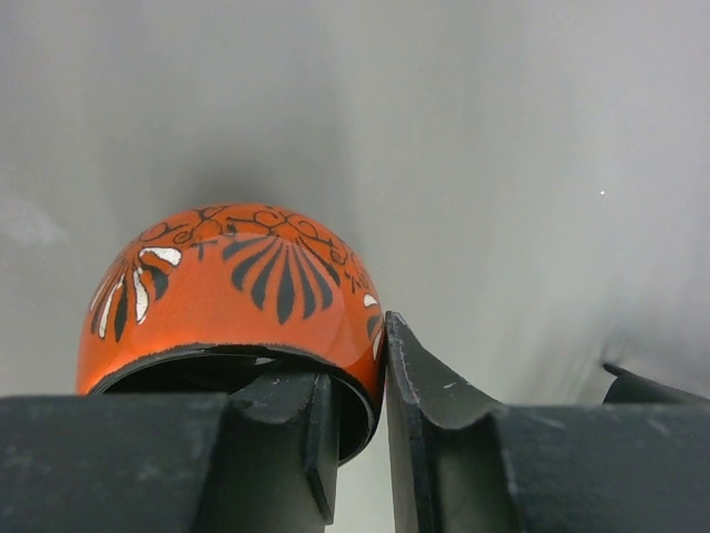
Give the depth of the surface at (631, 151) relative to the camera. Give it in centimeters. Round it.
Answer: 21
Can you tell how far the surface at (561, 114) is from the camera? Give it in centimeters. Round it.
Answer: 19
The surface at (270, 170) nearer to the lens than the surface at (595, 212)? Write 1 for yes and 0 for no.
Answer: 1
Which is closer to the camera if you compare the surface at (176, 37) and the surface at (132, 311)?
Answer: surface at (132, 311)
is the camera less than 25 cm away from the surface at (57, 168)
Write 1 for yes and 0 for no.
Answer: 1
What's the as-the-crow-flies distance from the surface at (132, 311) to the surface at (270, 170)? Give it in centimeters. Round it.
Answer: 9
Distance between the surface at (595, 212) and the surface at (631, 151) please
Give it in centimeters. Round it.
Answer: 3
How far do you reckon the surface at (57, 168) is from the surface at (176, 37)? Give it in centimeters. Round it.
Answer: 6
